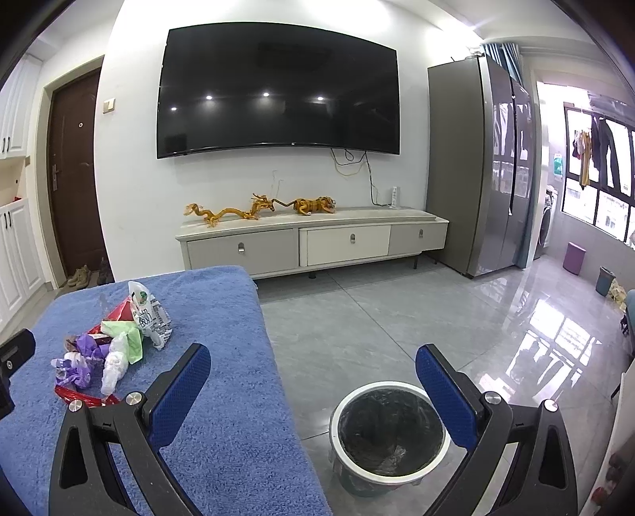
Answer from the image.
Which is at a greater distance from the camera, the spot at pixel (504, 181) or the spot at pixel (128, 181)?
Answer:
The spot at pixel (504, 181)
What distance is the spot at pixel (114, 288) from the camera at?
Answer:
0.44 m
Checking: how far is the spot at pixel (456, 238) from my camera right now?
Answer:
1.64 m
